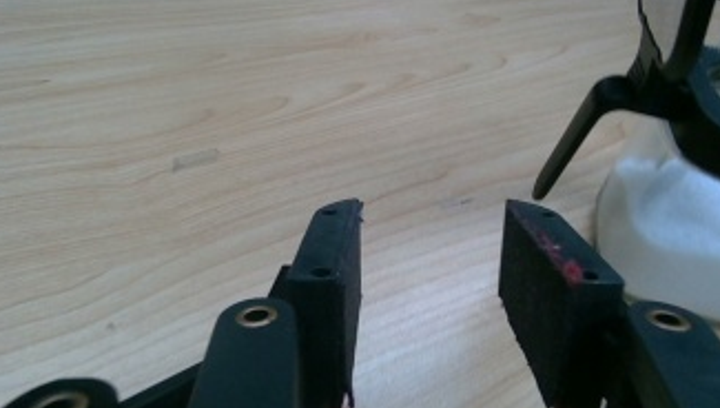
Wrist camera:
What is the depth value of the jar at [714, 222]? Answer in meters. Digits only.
0.162
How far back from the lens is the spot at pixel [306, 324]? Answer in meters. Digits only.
0.073
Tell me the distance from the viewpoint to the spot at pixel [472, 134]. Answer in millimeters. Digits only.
270
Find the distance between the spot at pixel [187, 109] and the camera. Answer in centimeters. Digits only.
26.5
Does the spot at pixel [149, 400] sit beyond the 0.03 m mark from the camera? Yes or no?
Yes
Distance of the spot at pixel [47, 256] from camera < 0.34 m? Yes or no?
Yes
